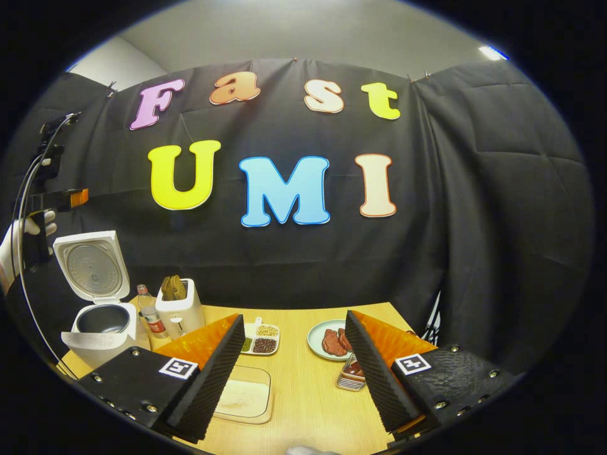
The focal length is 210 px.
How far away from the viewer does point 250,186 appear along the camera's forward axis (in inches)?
29.18

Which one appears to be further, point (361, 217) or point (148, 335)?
point (361, 217)

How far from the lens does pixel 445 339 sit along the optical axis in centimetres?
59.4

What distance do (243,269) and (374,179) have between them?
2.277 feet

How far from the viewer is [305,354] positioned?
1.545 ft

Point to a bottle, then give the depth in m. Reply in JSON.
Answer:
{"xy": [147, 309], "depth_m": 0.417}

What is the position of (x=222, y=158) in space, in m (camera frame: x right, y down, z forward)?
(-0.312, -0.306, 0.708)

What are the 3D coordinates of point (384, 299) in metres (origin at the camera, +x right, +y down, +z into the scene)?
(0.393, 0.391, 0.873)

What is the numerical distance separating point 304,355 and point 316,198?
2.045 ft

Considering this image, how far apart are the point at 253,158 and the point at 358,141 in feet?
1.487

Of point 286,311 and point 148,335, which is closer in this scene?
point 148,335

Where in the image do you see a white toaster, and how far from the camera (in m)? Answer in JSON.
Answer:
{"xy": [181, 309], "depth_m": 0.435}

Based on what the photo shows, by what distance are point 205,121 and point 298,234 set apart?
2.210 ft

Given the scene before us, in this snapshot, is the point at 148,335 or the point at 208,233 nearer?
the point at 148,335

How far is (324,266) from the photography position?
0.817 metres

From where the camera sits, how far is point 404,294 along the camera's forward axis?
2.724ft

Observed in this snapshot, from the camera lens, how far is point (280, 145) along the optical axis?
743 millimetres

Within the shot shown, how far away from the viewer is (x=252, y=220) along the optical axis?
758 mm

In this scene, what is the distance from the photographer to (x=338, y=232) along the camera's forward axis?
81.3 centimetres
